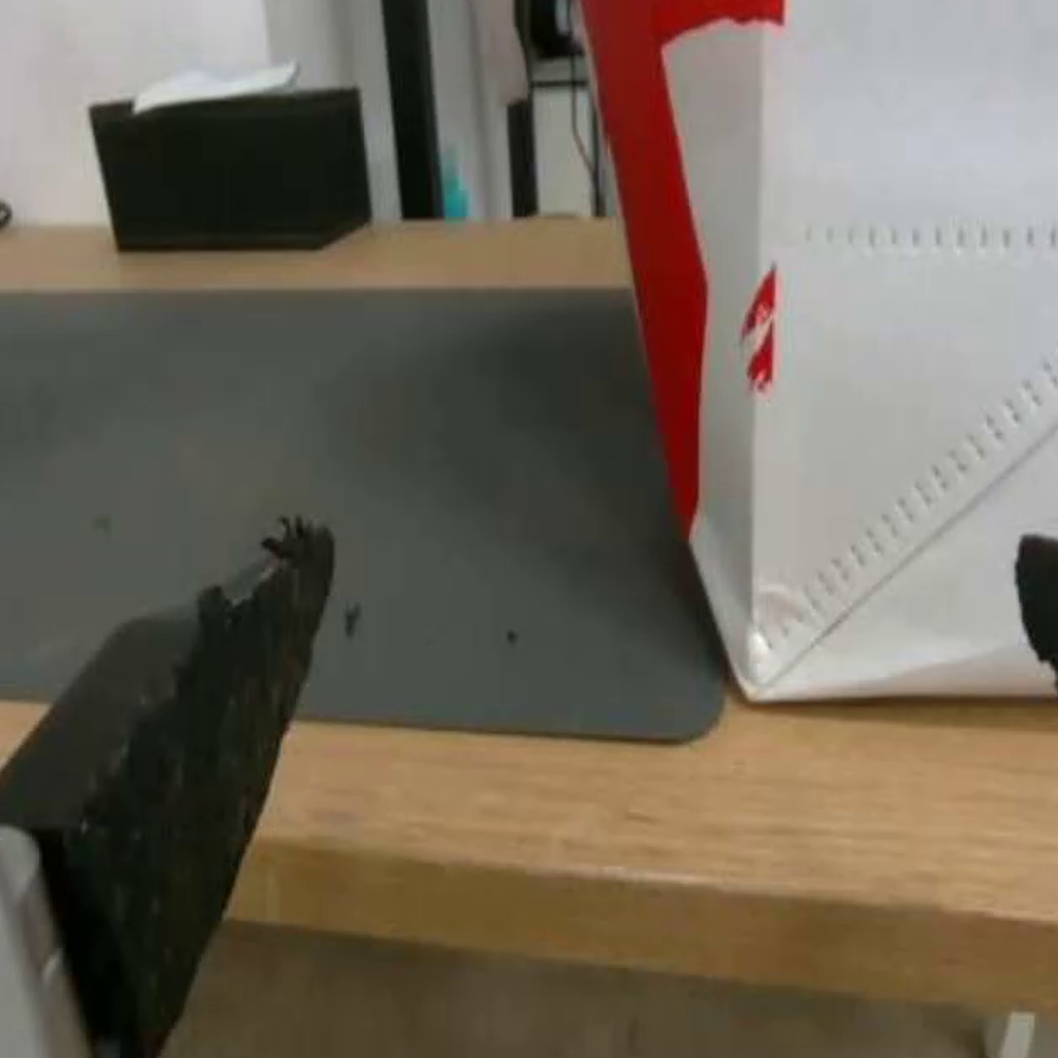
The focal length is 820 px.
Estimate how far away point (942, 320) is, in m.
0.22
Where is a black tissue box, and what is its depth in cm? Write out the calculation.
Location: (261, 171)
Edges: (104, 181), (366, 165)
Apparent span = √((366 - 104)² + (181 - 165)²) = 262 px
Real span ≈ 22.8 cm
Distance = focal length · real span / apparent span = 820 · 22.8 / 262 = 71.4 cm
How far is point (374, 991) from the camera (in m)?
1.17
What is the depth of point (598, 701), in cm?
26.5
